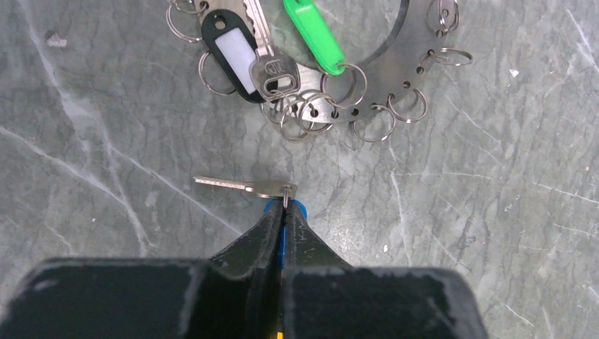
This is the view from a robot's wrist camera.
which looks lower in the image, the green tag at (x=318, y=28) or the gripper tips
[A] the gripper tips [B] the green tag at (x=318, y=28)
A

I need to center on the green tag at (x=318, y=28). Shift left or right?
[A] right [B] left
A

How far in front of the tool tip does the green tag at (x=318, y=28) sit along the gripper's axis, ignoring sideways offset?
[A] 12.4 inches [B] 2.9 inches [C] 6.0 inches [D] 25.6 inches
B

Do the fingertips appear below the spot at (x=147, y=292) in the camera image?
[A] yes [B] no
B

